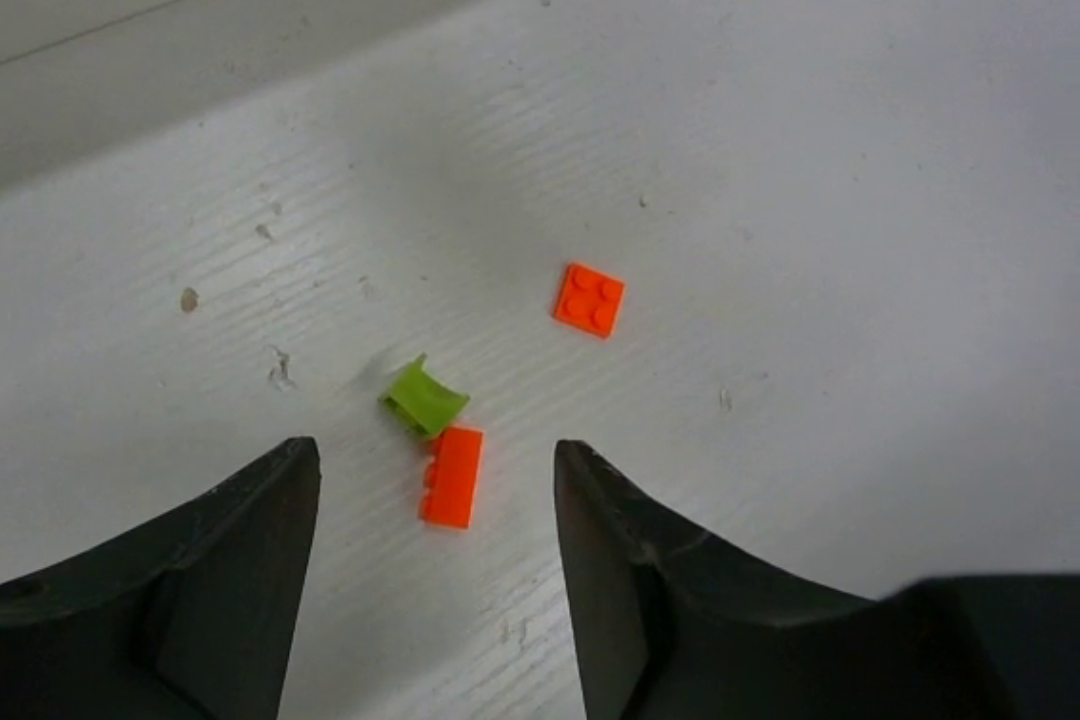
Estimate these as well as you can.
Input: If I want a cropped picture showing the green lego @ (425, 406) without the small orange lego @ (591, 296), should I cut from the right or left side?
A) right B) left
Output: A
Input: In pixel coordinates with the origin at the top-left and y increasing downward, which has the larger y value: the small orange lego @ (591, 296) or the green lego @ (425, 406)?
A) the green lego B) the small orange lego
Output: A
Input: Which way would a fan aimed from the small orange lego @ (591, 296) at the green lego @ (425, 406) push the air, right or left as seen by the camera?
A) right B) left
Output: B
